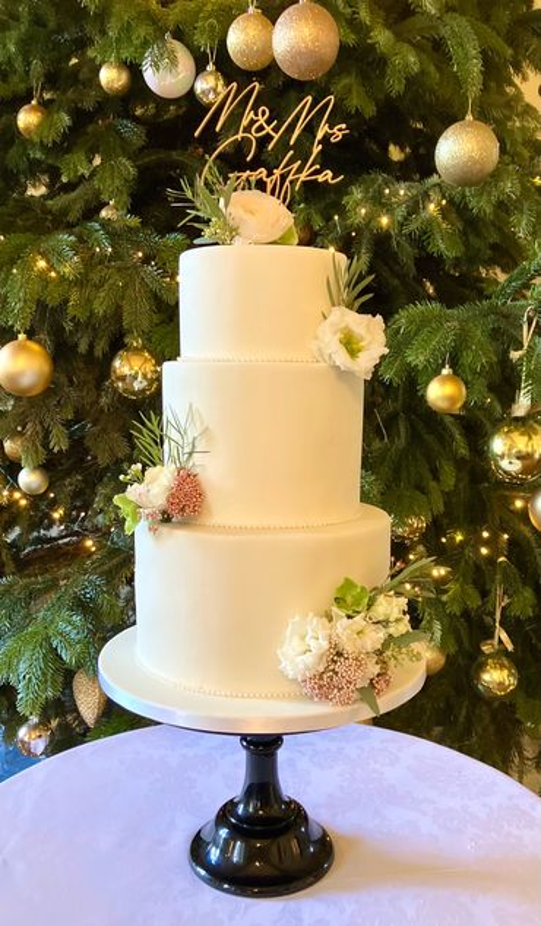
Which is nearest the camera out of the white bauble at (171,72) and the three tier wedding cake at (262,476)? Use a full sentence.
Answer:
From the camera's viewpoint, the closer of the white bauble at (171,72) and the three tier wedding cake at (262,476) is the three tier wedding cake.
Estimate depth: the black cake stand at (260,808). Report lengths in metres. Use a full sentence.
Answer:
The distance between the lens and the black cake stand at (260,808) is 1.1 meters.
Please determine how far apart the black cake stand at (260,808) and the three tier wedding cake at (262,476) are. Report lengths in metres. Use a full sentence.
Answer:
The distance of the black cake stand at (260,808) from the three tier wedding cake at (262,476) is about 0.3 meters.
